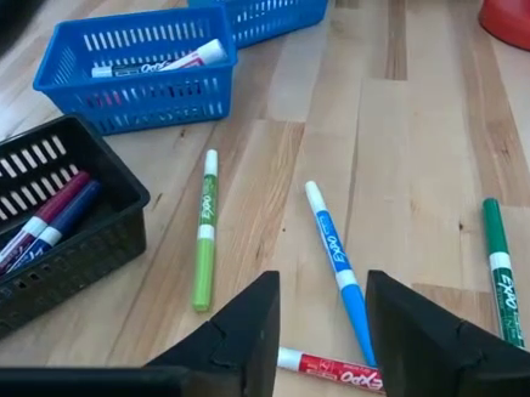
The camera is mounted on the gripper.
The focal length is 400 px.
> What lateral correction lines the TCP up with the green marker at column 204, row 259? I need it in cm.
6.3 left
> I want to touch the blue marker at column 353, row 298. How should I move, in my own frame? I need it in cm.
2.6 right, 6.1 down and 9.9 forward
> How far forward, along the gripper's axis, is the green marker at column 204, row 259 from the tips of the jaws? I need it in cm. Digits only.
12.4
